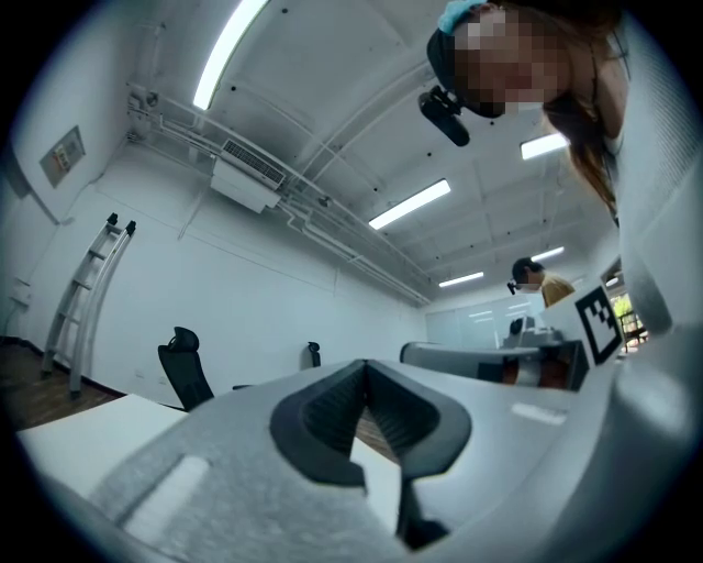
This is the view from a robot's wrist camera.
Query: Need the camera-distance difference: the point at <368, 305> minus the point at <409, 166>. Measure in m.
Result: Close to 1.43 metres.
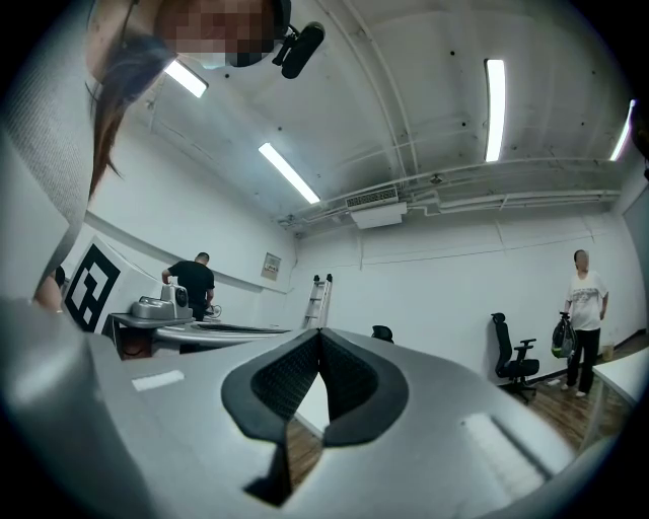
Query: Need the camera-distance difference: the point at <372, 250> minus the point at <449, 284>. Measure in m.
Result: Close to 0.94 metres.
